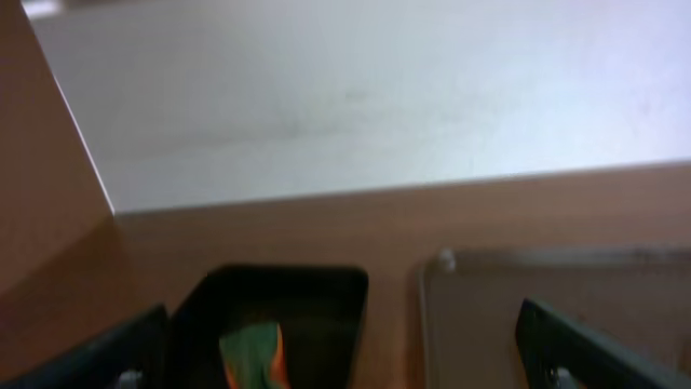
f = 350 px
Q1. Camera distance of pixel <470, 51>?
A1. 53.2 centimetres

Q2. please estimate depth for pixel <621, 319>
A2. 31.8 centimetres

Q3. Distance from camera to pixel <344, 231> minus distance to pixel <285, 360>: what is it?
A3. 20.6 centimetres

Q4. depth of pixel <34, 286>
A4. 51.5 centimetres

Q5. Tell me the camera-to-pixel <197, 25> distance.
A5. 54.9 centimetres

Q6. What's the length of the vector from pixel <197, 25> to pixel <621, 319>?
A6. 66.2 centimetres

